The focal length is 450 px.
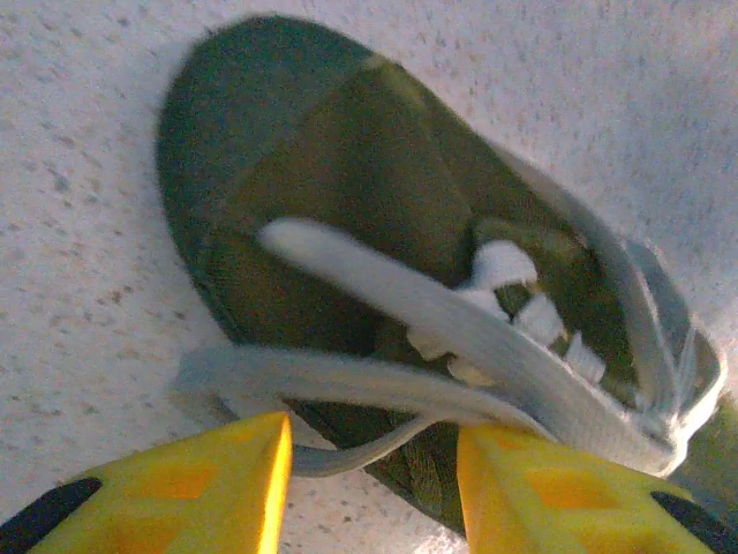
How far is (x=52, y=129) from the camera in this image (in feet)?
0.458

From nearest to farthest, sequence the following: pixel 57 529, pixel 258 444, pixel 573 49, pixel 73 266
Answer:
pixel 57 529
pixel 258 444
pixel 73 266
pixel 573 49

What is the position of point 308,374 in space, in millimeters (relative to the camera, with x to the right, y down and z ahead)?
(-12, 20, 92)

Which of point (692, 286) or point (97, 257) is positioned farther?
point (692, 286)

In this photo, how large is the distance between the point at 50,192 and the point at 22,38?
5.3 centimetres

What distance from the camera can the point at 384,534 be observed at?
0.461 ft

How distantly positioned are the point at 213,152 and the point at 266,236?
1.09 inches

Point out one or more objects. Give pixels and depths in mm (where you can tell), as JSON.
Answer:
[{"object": "shoe", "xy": [336, 151], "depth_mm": 120}, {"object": "whitish laces", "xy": [461, 335]}]

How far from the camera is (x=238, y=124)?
0.386 feet

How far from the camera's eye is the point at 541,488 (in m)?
0.071

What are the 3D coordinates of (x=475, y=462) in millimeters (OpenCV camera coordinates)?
(19, 33, 79)

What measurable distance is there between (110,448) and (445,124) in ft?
0.429

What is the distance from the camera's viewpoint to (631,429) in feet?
0.282

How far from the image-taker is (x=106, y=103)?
14.6cm

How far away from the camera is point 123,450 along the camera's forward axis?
0.126 metres

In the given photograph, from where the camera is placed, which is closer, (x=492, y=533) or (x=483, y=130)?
(x=492, y=533)

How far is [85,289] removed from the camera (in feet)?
0.434

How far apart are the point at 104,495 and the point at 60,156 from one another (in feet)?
0.390
